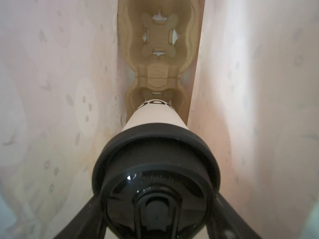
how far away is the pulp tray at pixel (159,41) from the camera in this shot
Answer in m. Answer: approx. 0.204 metres
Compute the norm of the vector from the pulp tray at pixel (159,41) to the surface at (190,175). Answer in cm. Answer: approx. 19.5 centimetres
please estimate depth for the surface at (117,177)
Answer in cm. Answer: approx. 7.0 centimetres
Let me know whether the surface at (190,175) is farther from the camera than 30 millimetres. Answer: yes
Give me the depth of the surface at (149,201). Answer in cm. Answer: approx. 7.3 centimetres
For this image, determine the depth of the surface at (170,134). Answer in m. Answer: approx. 0.075 metres
